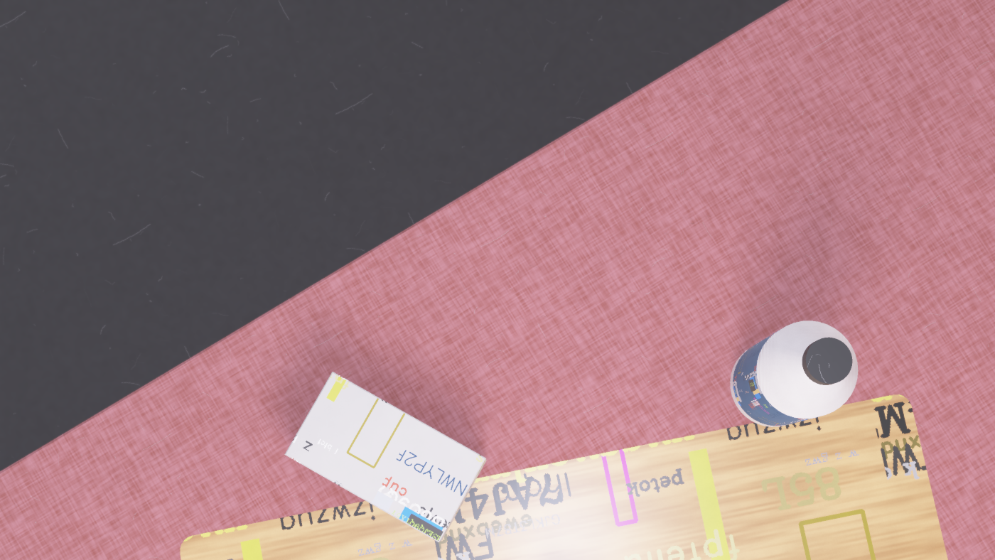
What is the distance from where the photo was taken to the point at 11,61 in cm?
222.1

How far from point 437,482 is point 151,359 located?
3.697ft

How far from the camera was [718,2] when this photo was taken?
2234 millimetres

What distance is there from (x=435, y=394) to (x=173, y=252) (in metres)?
1.06

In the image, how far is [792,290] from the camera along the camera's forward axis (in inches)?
47.95

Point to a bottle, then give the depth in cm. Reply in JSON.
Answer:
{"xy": [794, 374], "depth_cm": 103.2}

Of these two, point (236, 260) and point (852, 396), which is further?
point (236, 260)

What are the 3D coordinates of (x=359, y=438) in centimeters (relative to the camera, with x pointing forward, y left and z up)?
(112.7, 10.0, -11.5)

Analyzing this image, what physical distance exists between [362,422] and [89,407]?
1.13 meters

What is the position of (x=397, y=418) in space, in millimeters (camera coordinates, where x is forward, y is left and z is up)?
(1129, 72, -100)

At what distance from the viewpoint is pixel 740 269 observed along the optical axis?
1220 mm

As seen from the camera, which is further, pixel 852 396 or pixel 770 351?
pixel 852 396

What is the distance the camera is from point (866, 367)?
120.9 cm

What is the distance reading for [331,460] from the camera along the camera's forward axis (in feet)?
3.69

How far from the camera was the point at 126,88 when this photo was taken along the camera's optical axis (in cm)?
221.5

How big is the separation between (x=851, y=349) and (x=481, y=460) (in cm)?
27.4

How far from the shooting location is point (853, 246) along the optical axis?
1.22 meters

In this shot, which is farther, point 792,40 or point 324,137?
point 324,137
